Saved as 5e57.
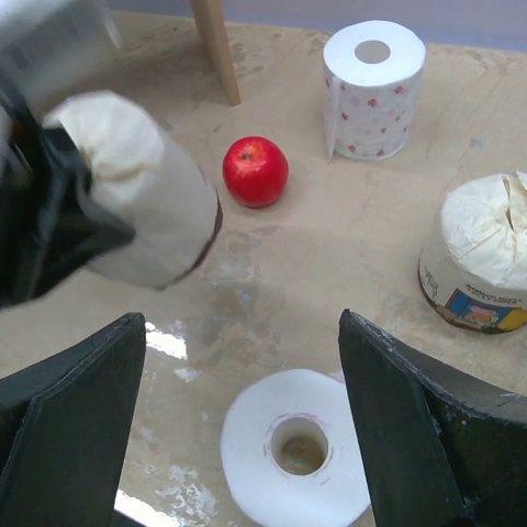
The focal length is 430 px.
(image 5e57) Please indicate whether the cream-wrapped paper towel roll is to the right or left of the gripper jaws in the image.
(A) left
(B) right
B
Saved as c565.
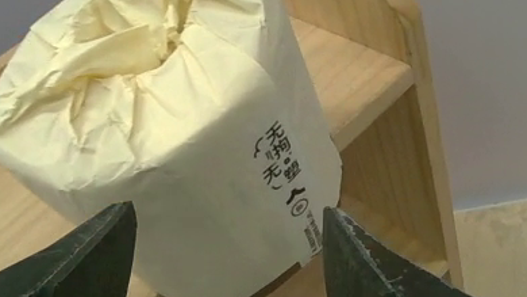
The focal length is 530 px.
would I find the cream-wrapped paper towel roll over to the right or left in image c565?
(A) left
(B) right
A
